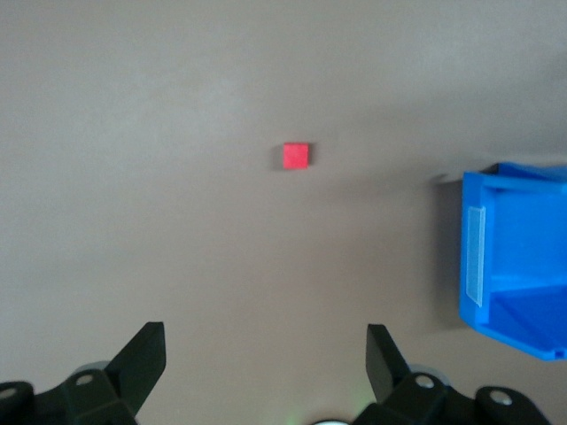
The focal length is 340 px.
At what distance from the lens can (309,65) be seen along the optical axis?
470mm

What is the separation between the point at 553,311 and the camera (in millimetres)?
503

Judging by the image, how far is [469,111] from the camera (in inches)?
18.90

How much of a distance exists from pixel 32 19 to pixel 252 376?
64.9cm

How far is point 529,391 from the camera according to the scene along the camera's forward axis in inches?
24.03

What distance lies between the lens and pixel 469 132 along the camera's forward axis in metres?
0.488

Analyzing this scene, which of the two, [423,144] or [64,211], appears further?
[64,211]

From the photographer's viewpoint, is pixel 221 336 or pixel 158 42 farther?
pixel 221 336

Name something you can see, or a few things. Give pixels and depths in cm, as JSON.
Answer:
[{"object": "blue open bin", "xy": [515, 257], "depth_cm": 54.1}, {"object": "red cube", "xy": [295, 157], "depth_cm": 49.8}]

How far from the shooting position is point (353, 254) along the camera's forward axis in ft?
1.798

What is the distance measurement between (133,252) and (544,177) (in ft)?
1.936

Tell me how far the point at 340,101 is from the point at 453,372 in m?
0.507

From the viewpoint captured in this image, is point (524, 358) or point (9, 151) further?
point (524, 358)

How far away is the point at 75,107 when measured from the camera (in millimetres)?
497

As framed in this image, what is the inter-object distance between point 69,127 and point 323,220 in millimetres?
405

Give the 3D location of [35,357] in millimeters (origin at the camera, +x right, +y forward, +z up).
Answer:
(-461, 627, -260)

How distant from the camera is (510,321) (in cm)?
49.7

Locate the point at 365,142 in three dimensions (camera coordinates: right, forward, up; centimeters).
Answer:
(11.5, 49.7, 10.7)
